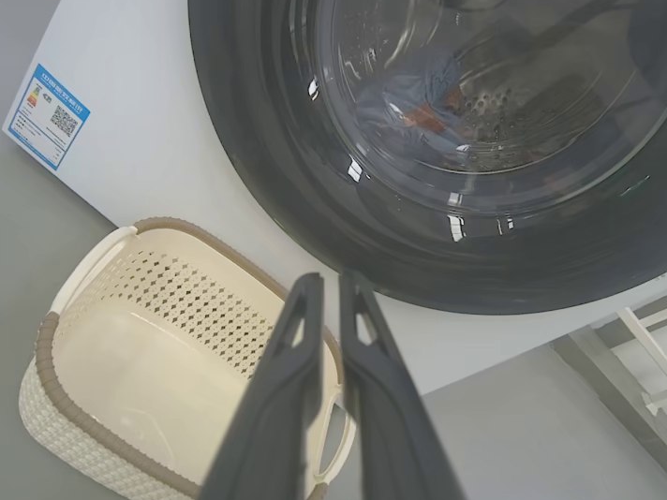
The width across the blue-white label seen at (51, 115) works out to 7.3 centimeters.
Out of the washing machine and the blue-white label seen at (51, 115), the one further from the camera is the blue-white label.
